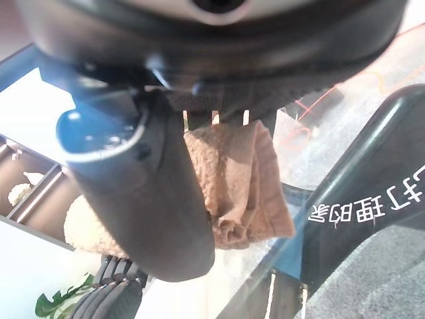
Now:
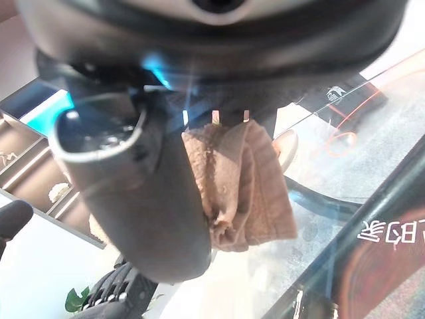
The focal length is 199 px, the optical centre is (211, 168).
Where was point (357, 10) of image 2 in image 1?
on the gripper
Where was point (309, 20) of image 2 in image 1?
on the gripper
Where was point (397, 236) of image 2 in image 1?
[337, 216]
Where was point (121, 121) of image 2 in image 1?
moved
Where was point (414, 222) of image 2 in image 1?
[350, 204]
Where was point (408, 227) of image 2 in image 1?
[346, 208]
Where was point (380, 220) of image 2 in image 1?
[325, 204]
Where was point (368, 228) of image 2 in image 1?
[316, 211]
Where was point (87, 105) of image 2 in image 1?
moved
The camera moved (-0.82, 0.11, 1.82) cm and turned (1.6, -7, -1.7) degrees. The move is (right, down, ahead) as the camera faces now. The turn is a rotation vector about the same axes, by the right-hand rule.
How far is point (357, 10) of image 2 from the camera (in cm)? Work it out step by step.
In image 1: it moves with the camera, so can't triangulate
Estimated depth ≈ 4.2 cm
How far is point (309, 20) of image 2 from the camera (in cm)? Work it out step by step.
In image 1: it moves with the camera, so can't triangulate
Estimated depth ≈ 4.1 cm
